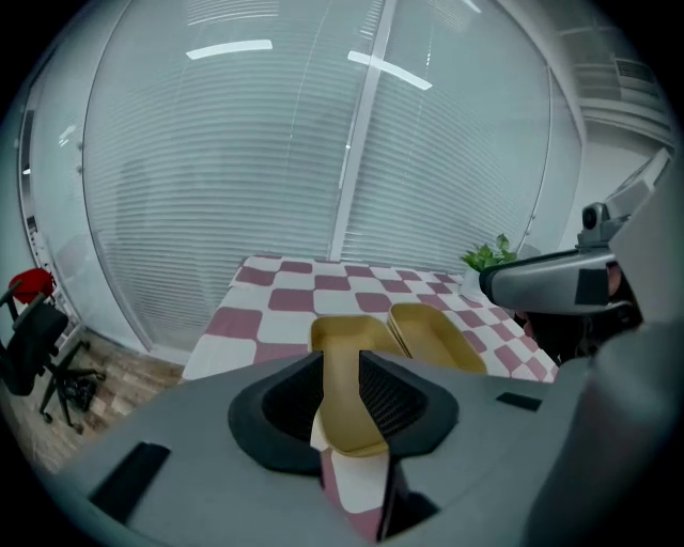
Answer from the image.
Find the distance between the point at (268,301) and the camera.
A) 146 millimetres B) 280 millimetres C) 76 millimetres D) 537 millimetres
B) 280 millimetres
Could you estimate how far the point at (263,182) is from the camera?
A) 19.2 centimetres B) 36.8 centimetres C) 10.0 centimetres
B) 36.8 centimetres
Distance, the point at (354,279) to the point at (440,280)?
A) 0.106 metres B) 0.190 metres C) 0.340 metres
C) 0.340 metres
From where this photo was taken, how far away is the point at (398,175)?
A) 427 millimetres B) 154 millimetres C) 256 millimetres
A) 427 millimetres
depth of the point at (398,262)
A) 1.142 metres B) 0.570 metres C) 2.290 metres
B) 0.570 metres
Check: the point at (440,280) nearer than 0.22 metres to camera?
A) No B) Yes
A) No
